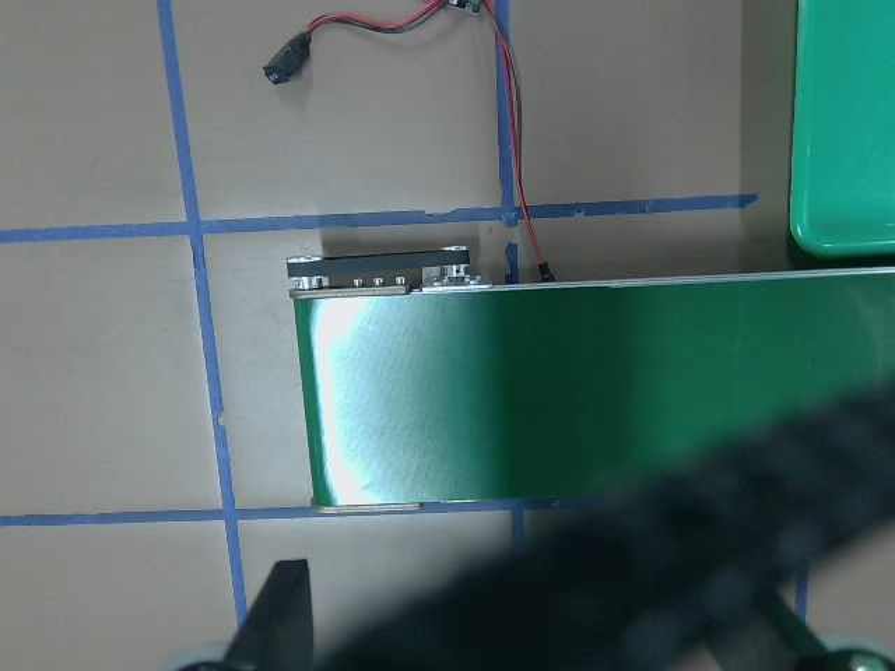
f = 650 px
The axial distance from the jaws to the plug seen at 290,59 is 316 mm.
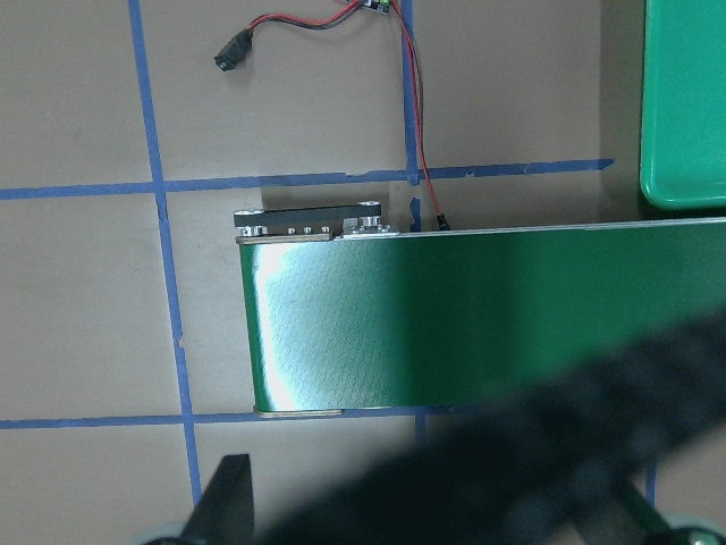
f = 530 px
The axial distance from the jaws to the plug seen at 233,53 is 317 mm.
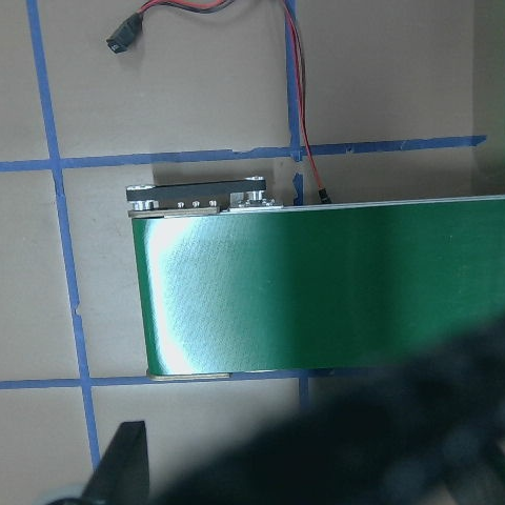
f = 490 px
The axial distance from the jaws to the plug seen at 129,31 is 308 mm.
